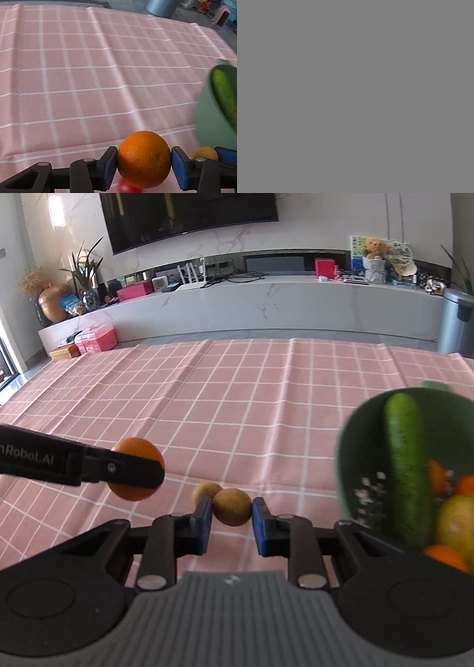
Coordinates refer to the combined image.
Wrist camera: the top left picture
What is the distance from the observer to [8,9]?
0.368 m

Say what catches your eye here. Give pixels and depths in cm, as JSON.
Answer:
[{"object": "pink checked cloth", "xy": [40, 88], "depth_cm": 27.1}, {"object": "round orange", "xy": [143, 160], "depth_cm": 12.4}]

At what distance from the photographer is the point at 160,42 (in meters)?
0.448

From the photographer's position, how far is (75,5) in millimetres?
1276

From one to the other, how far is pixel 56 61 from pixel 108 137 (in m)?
0.148

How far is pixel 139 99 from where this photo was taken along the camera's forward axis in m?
0.311

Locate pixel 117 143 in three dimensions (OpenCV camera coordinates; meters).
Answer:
(-0.001, 0.058, 0.252)

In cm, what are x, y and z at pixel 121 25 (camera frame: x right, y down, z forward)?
(0.3, -15.7, 44.3)

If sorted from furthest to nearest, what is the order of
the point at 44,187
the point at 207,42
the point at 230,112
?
the point at 207,42 → the point at 230,112 → the point at 44,187

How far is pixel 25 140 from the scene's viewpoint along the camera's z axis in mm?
216

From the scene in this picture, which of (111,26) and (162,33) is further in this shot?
(162,33)

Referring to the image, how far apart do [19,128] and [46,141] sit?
0.037 metres

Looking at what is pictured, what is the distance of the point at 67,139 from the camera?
0.235 metres

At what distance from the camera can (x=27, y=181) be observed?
0.266 feet

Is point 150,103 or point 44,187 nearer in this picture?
point 44,187

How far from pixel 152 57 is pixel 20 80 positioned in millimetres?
248

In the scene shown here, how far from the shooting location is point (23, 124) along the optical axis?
22.9 centimetres

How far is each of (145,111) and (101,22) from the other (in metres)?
0.233
